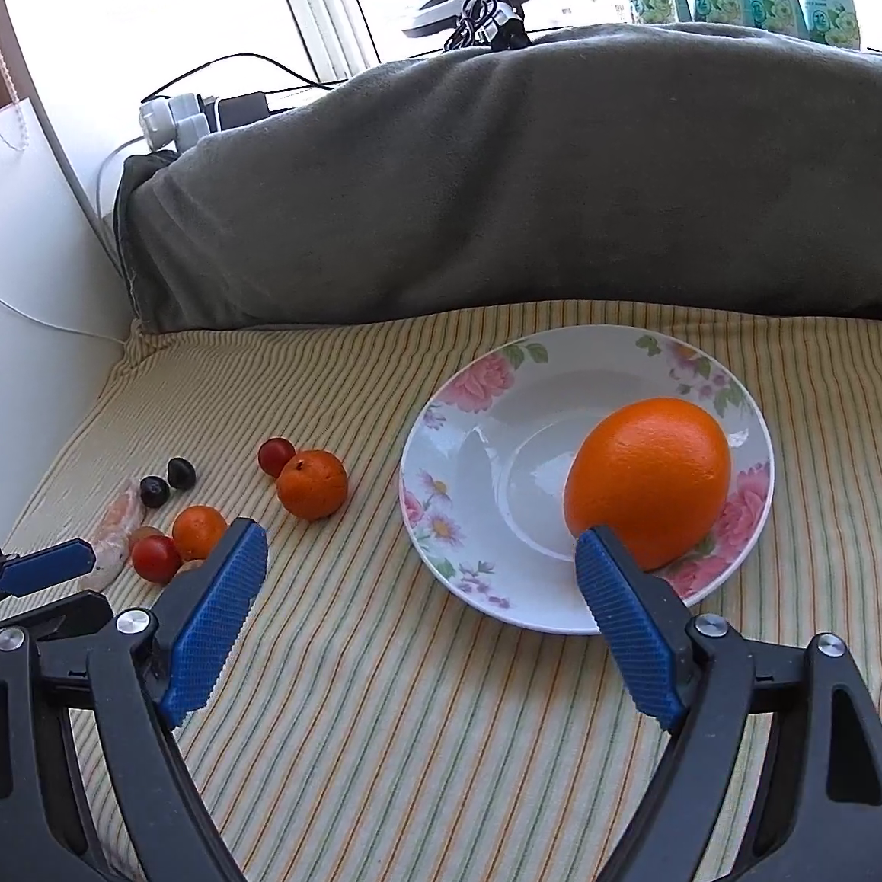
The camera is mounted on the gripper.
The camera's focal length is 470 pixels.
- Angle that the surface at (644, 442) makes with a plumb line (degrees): 77
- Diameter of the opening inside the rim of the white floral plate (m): 0.17
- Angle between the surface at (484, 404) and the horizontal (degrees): 34
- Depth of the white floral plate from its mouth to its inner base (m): 0.03
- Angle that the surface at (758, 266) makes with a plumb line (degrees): 3
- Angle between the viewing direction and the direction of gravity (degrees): 45
